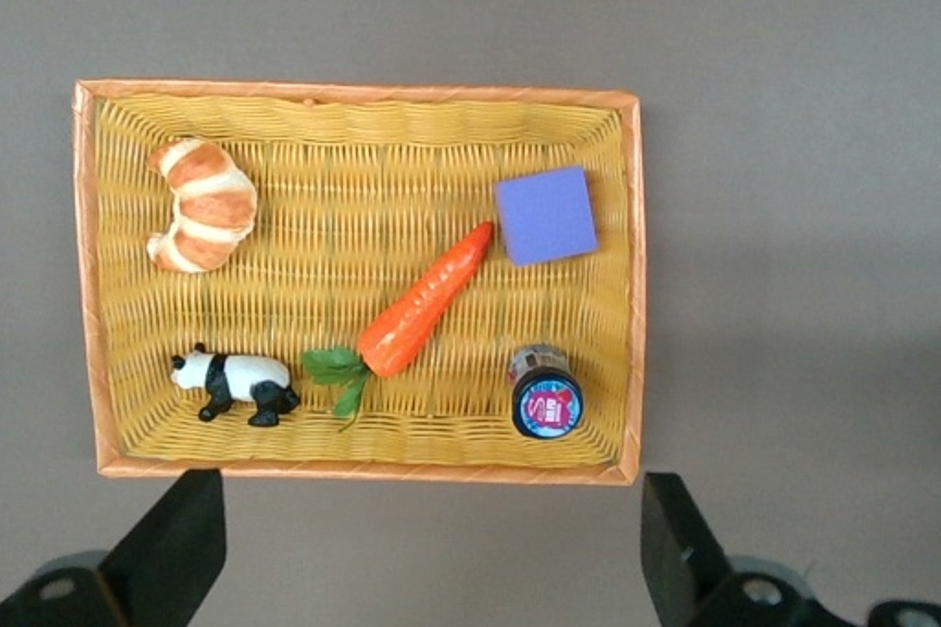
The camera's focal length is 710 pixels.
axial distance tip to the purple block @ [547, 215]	337 mm.
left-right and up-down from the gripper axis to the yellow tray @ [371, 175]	Left: 73 mm, up: 83 mm.
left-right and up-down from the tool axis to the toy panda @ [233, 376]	Left: 174 mm, down: 68 mm.
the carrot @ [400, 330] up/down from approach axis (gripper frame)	Down: 32 mm.
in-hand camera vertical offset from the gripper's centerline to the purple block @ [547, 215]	Up: 54 mm.
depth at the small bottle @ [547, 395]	483 mm.
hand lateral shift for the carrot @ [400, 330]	Left: 47 mm.
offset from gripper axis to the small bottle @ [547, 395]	Right: 57 mm, down: 67 mm.
